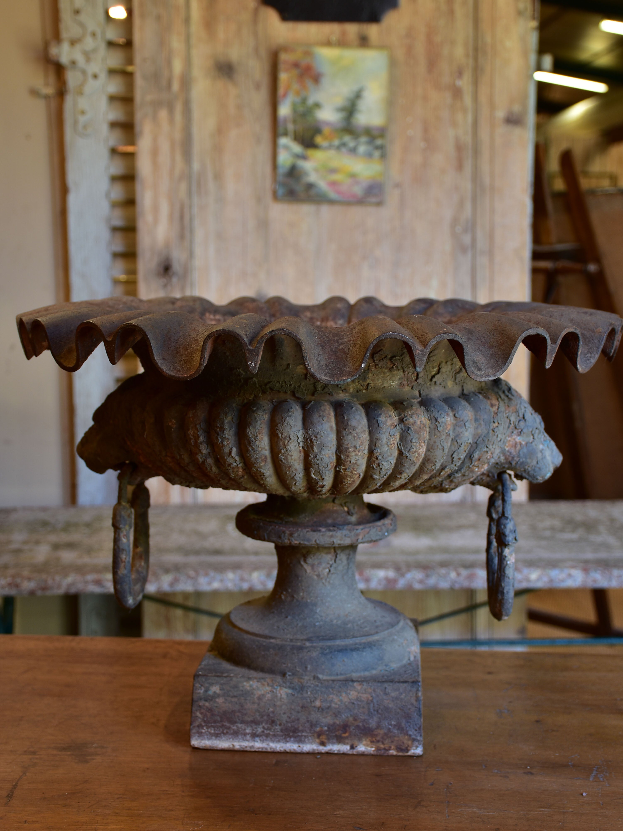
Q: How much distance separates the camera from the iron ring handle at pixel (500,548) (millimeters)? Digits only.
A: 968
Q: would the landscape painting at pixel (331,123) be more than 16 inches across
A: No.
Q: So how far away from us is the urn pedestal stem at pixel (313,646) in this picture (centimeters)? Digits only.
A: 95.2
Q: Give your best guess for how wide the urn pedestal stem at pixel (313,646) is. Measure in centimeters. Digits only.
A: 20.9
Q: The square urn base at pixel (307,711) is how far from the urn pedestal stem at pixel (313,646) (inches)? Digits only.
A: 2.1
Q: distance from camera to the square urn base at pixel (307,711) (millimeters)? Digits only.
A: 936
